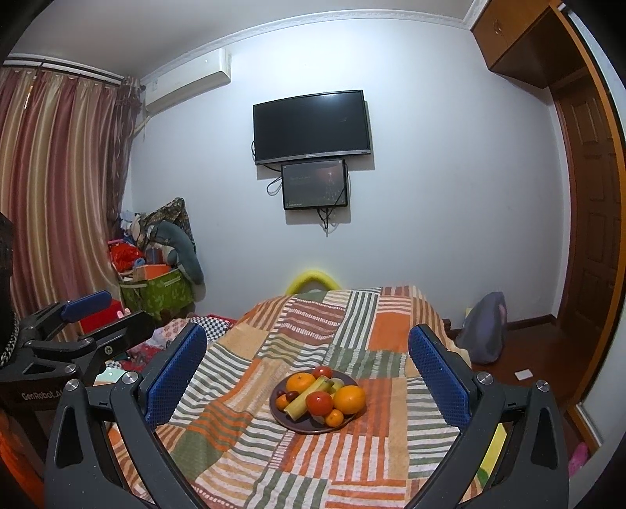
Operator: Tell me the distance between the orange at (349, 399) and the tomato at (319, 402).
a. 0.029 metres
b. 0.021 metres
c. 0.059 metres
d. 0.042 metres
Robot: c
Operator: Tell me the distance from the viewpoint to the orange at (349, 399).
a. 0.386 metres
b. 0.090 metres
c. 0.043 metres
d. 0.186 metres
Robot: a
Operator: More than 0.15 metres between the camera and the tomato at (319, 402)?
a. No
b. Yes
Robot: b
